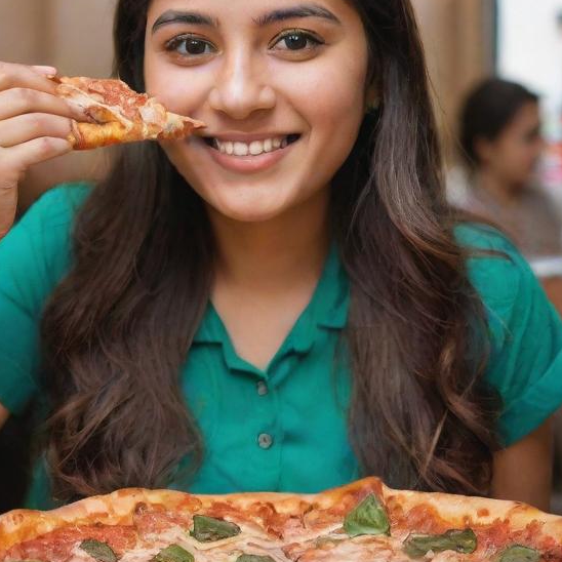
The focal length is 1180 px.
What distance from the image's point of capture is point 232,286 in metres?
1.91

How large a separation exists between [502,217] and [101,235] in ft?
13.8

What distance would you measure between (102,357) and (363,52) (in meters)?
0.60

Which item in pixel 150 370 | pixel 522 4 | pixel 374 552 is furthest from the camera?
pixel 522 4

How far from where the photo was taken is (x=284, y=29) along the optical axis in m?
1.62

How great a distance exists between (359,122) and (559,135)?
8475mm

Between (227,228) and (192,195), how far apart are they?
0.30 feet

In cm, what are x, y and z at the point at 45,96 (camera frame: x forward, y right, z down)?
(143, -29, -23)

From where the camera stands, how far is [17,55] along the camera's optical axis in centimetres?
896

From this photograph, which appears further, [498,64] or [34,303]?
[498,64]

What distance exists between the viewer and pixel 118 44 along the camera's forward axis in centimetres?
190

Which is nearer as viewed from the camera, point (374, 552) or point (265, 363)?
point (374, 552)

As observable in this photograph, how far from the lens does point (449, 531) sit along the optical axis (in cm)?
138

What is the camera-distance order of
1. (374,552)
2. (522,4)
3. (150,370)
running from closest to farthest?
(374,552) < (150,370) < (522,4)

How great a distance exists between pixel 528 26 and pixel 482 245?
845 centimetres

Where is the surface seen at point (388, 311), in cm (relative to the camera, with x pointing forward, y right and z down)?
(183, 16, 5)

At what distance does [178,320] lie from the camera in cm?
184

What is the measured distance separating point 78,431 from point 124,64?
2.01 ft

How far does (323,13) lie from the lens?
1640mm

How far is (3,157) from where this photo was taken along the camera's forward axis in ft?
4.58

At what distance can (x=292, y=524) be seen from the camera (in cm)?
145

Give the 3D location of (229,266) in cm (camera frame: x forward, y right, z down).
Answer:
(193, -8, -2)

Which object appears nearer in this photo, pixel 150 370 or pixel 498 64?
pixel 150 370
